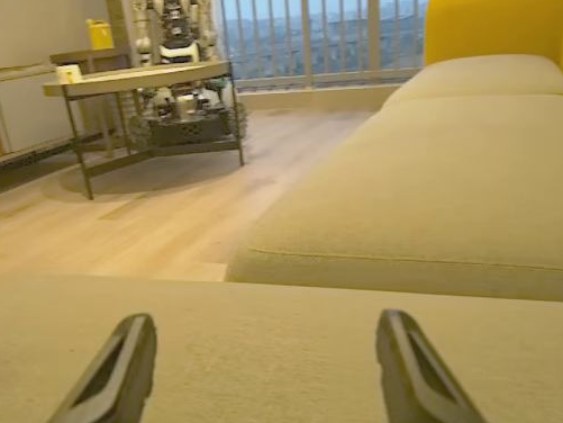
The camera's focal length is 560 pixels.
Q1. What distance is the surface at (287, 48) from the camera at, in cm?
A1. 368.1 cm.

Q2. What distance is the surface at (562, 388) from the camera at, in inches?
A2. The camera is 12.7 in from the surface at (562, 388).

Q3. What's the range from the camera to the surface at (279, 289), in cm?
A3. Estimated at 48.8 cm.

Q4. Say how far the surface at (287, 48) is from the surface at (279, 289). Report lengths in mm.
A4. It's about 3383 mm.

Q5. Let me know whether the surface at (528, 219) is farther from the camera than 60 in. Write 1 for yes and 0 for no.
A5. 0

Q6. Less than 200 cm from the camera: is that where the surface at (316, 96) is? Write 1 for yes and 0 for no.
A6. 0

